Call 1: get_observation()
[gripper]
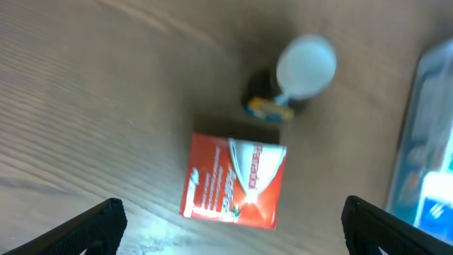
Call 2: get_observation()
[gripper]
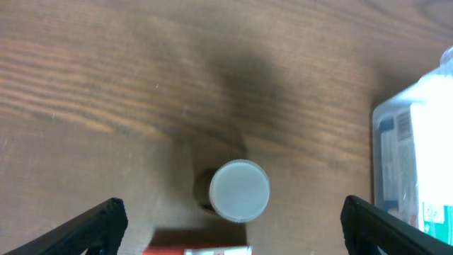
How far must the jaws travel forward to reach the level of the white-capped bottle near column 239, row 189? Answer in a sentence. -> The axial distance from the jaws to the white-capped bottle near column 239, row 189 is 2.0 centimetres.
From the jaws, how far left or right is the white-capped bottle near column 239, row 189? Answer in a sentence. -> With respect to the gripper tips, the lateral displacement of the white-capped bottle near column 239, row 189 is 0.6 centimetres to the right.
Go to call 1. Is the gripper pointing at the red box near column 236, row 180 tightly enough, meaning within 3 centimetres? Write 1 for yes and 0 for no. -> 0
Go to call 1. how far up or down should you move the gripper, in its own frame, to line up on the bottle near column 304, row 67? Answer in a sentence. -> Relative to where the jaws point in the wrist view, the bottle near column 304, row 67 is 4.6 centimetres up.
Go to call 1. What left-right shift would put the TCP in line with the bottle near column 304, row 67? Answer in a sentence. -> Taken left-right from the claw, the bottle near column 304, row 67 is located 4.4 centimetres to the right.
